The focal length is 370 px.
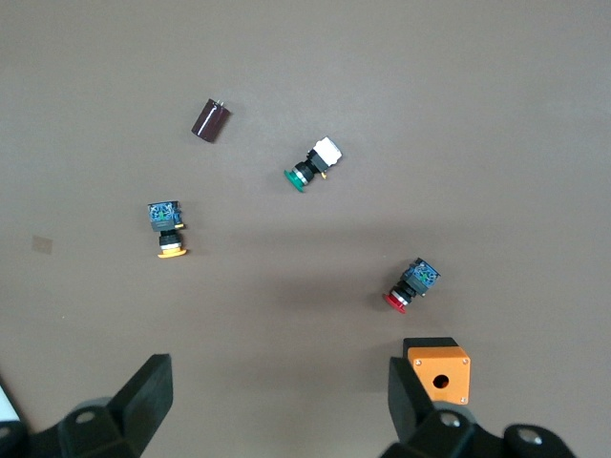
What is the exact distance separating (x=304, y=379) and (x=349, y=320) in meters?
0.12

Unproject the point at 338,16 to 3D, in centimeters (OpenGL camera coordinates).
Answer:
(4.1, 28.6, -49.0)

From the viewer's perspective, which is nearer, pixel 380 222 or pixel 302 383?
pixel 380 222

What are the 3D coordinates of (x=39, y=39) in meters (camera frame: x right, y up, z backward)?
(-0.367, 0.262, -0.502)

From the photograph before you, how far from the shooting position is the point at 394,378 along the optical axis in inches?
5.49

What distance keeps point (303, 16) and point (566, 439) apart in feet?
2.48

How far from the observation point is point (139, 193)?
0.54m

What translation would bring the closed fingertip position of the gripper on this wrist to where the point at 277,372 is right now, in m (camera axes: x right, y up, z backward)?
(-0.037, -0.163, -0.413)

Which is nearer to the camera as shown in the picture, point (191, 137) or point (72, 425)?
point (72, 425)

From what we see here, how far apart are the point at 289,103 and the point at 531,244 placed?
403 millimetres

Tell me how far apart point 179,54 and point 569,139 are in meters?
0.55

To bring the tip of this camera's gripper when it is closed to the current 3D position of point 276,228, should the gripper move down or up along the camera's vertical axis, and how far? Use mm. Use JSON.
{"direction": "up", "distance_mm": 63}

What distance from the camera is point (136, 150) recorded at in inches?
20.64

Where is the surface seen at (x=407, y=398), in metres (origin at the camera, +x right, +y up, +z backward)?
(0.032, -0.054, -0.119)

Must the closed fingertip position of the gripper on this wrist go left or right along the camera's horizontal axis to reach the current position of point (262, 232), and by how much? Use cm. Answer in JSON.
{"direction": "left", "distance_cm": 5.6}

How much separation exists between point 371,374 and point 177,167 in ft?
1.41

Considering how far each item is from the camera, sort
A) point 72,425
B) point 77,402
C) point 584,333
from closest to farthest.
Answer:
point 72,425
point 584,333
point 77,402

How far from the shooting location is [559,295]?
0.55 metres

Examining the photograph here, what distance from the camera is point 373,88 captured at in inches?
19.84

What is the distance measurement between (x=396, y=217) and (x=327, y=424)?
34.9 cm

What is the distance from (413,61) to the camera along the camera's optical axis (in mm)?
497

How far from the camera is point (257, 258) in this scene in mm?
547

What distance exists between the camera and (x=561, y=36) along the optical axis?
0.49m

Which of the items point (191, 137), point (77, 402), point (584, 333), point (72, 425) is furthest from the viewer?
point (77, 402)

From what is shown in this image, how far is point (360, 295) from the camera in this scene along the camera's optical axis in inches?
21.78

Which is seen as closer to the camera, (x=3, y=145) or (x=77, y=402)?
(x=3, y=145)

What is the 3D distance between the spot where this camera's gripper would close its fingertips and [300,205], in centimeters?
38.1
